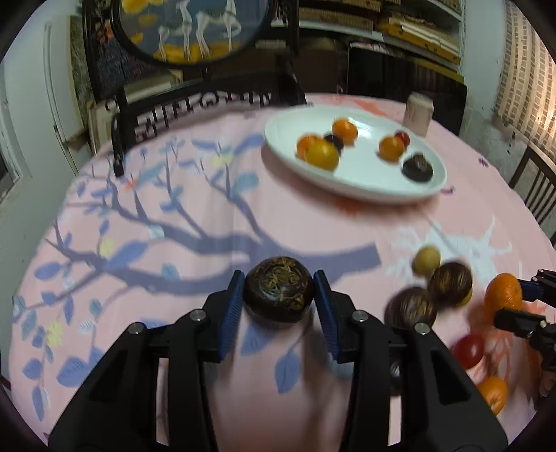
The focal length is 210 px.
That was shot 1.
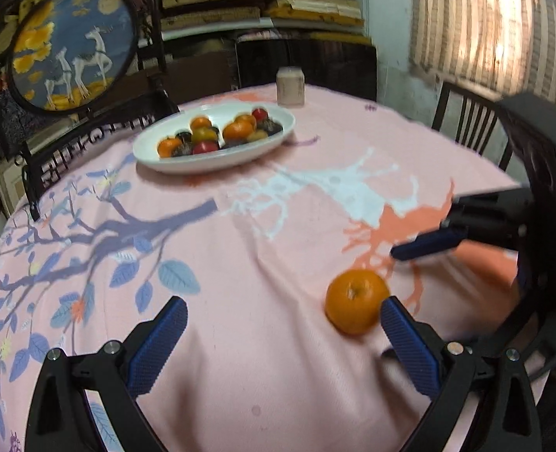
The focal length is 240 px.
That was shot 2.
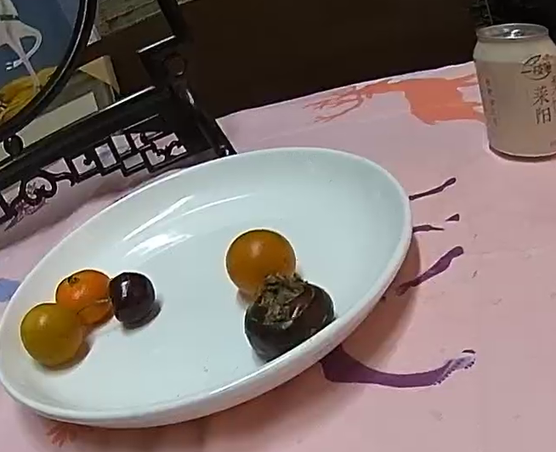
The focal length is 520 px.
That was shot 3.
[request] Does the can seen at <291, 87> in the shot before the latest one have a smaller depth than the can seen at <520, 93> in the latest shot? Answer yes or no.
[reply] No
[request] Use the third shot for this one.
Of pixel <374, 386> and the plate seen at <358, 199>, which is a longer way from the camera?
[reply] plate seen at <358, 199>
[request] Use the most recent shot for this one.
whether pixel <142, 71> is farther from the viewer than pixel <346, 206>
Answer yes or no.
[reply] Yes
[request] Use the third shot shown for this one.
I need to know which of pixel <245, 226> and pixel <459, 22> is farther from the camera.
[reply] pixel <459, 22>
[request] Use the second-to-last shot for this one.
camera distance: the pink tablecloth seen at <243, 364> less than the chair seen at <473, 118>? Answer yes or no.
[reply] Yes
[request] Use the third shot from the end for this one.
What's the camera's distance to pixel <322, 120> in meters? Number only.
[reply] 0.336
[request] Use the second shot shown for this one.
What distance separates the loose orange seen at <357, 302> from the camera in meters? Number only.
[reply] 0.123
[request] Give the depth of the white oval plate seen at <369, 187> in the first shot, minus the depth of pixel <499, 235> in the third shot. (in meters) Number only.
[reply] -0.108
